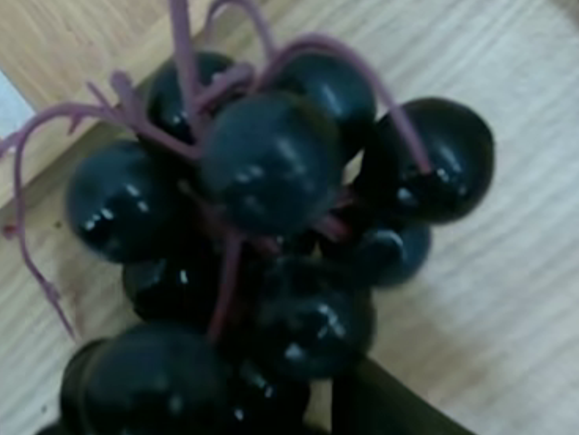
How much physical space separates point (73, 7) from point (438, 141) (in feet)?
0.355

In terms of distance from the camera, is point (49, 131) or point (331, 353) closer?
point (331, 353)

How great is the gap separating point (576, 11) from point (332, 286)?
94mm

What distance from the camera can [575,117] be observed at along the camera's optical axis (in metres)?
0.145

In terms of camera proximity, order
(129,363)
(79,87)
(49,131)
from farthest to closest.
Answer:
1. (79,87)
2. (49,131)
3. (129,363)

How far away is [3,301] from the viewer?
0.146 m

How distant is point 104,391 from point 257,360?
2.5 centimetres

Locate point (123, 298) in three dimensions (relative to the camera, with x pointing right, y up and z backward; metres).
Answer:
(-0.040, -0.020, -0.145)

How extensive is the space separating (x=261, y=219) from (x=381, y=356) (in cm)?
7.0

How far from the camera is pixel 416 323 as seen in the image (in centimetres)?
14.4

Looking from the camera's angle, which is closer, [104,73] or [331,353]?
[331,353]

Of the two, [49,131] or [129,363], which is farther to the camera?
[49,131]

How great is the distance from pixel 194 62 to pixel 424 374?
0.290ft

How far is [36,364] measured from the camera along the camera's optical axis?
14.5 cm

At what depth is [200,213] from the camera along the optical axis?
0.101 metres

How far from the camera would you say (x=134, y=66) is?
0.134 meters

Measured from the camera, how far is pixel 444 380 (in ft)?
0.471

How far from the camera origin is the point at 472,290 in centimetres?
14.4

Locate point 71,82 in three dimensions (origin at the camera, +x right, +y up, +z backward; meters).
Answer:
(-0.058, 0.036, -0.156)

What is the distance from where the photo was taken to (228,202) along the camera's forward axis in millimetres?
87

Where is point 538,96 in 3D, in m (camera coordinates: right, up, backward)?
(0.057, 0.028, -0.145)

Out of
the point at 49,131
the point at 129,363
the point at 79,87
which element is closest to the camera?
the point at 129,363
